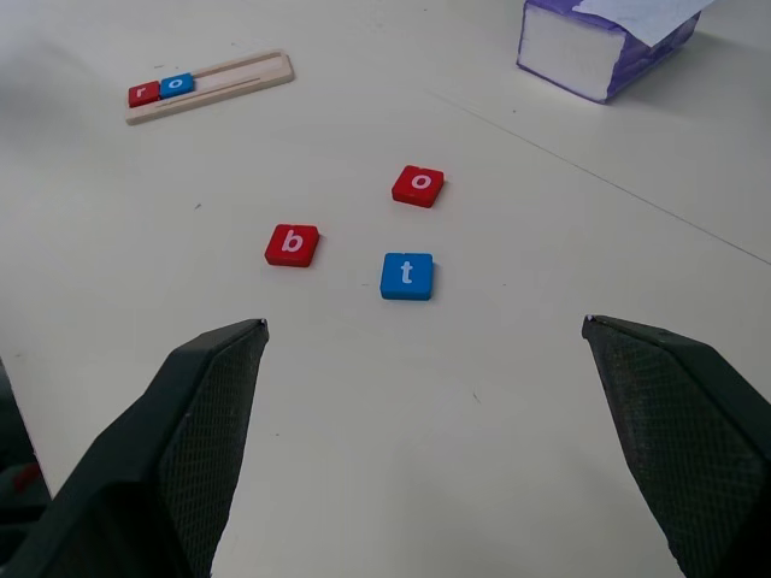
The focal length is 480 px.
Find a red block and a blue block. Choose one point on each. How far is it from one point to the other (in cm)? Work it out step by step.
Red block: pixel (293, 243), depth: about 30.6 cm
Blue block: pixel (407, 271), depth: about 28.0 cm
Difference in the image plane: about 7.4 cm
Depth difference = 30.6 - 28.0 = 2.6 cm
Straight-line distance = sqrt(difference in the image plane^2 + depth difference^2) = sqrt(7.4^2 + 2.6^2) = 7.8 cm
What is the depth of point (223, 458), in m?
0.076
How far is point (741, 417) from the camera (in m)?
0.062
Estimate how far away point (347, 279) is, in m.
0.296
